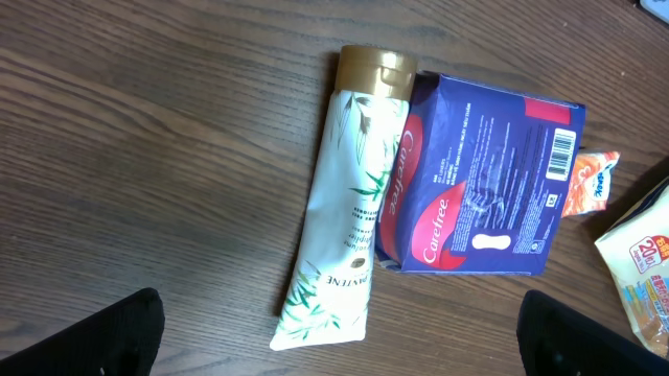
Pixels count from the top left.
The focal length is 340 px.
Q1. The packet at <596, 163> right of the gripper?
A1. Yes

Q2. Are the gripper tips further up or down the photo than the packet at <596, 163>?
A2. Down

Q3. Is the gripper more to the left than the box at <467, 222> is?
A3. Yes

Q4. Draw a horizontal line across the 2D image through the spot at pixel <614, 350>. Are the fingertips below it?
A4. No

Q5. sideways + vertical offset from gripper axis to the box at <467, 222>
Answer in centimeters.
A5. 8.2 cm right and 3.9 cm down

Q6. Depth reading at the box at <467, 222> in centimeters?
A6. About 21.0 cm

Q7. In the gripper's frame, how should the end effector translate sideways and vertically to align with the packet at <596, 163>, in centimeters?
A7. 20.3 cm right and 2.5 cm down

